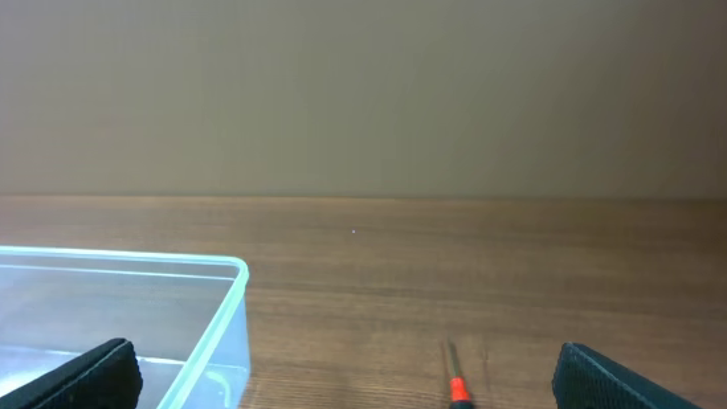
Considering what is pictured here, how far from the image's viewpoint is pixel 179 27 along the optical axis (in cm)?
56.6

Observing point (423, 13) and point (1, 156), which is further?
point (1, 156)

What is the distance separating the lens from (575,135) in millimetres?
591

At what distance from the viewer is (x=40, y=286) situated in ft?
1.13

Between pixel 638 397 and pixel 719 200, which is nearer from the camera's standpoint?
pixel 638 397

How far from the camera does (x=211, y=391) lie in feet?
0.89

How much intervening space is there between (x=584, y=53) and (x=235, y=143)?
48.7 cm

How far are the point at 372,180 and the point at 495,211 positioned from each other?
17.9 cm

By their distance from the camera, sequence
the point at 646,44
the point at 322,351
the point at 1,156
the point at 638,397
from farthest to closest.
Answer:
the point at 1,156 > the point at 646,44 > the point at 322,351 > the point at 638,397

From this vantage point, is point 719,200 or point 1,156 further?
point 1,156

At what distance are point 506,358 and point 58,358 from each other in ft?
1.24

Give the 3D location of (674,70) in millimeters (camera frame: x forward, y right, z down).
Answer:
(549, 390, -168)

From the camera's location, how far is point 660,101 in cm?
56.5

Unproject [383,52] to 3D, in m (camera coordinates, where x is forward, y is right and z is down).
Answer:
(0.562, 0.025, -0.199)

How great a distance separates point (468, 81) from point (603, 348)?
14.08 inches

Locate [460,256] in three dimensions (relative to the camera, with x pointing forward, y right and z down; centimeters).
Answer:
(49.0, 10.9, 5.8)

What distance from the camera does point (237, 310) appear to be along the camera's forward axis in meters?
0.29

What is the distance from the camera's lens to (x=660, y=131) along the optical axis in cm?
58.1

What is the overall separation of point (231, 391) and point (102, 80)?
0.52m

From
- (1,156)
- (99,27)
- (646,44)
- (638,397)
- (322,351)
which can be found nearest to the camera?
(638,397)

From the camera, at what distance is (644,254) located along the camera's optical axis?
0.49 meters

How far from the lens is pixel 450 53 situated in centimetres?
55.8

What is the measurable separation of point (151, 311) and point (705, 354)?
1.468 ft
